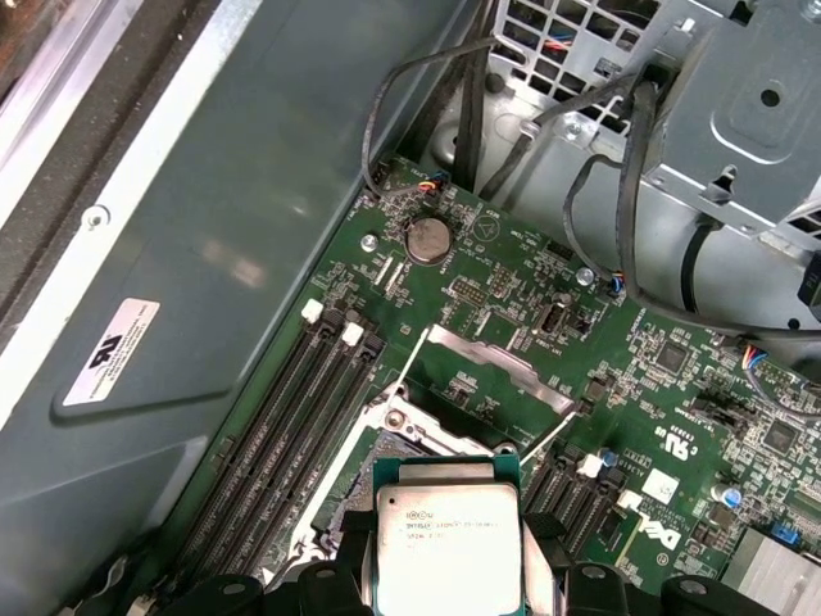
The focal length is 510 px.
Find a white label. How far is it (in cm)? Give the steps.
Position in the image: (107, 362)
Edge pixels: (82, 403), (143, 301)
Apparent size = √((143 − 82)² + (403 − 301)²) = 119 px
Physical size ≈ 3.0 cm
Depth = focal length × physical size / apparent size = 510 × 3.0 / 119 = 12.9 cm
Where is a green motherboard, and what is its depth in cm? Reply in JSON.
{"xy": [665, 403], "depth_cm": 22.7}
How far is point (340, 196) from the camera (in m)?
0.227
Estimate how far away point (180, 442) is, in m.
0.206
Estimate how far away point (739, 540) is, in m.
0.220
